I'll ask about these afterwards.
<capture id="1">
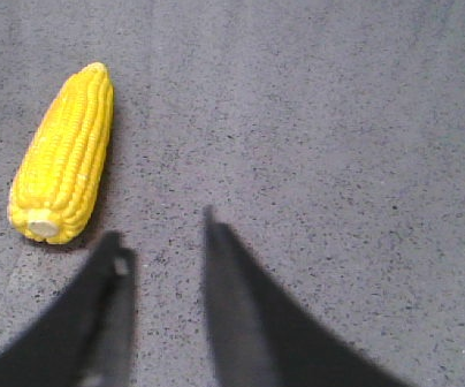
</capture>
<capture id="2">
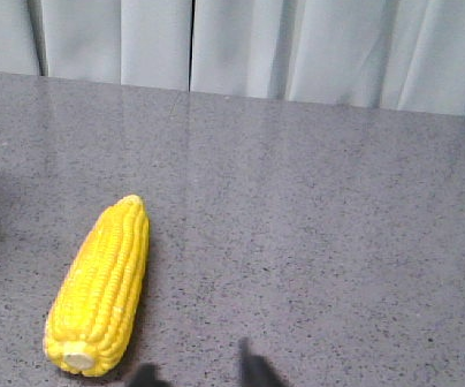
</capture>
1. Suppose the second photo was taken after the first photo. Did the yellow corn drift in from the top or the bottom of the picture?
The top.
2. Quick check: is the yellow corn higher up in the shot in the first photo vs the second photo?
Yes.
